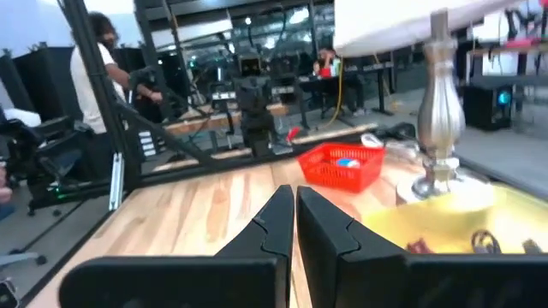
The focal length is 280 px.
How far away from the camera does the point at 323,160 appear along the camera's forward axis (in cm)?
64.5

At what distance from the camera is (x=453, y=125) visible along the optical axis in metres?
0.36

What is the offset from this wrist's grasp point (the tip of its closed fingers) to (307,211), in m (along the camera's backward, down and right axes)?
(0.025, -0.001, 0.000)

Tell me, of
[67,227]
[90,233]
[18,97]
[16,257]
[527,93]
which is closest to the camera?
[90,233]

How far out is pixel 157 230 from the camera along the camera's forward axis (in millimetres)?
519

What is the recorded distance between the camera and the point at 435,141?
380mm

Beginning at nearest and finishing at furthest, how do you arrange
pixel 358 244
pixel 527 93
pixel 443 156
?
pixel 358 244
pixel 443 156
pixel 527 93

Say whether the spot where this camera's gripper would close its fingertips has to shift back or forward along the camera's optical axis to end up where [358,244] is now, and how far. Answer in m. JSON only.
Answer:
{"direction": "back", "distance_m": 0.047}

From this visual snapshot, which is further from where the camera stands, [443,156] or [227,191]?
[227,191]

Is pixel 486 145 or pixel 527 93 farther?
pixel 527 93

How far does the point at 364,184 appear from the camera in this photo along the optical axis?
1.672 ft

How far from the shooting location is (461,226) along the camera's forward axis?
1.142 feet

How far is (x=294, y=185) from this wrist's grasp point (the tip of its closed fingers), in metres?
0.50

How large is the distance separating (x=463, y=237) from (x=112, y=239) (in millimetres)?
568

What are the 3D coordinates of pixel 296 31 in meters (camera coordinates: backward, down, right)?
(-4.028, -1.794, 0.364)

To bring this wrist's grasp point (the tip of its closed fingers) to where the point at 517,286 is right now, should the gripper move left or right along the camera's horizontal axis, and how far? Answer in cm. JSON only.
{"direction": "right", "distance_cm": 2.2}

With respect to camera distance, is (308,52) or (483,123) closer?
(483,123)

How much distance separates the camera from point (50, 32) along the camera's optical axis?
343.5cm

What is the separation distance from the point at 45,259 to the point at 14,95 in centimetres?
247.8

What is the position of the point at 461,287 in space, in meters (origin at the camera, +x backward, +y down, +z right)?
(-0.037, 0.018, 0.025)

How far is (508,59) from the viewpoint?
3.00 m

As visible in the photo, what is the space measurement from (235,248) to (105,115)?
0.75 metres

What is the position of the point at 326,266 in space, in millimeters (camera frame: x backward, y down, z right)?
(-69, 28, 14)

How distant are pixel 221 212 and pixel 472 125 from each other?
11.670 ft

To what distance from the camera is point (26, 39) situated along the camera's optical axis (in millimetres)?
3391

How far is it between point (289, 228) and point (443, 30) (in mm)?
372

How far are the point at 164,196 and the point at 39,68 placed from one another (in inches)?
143.68
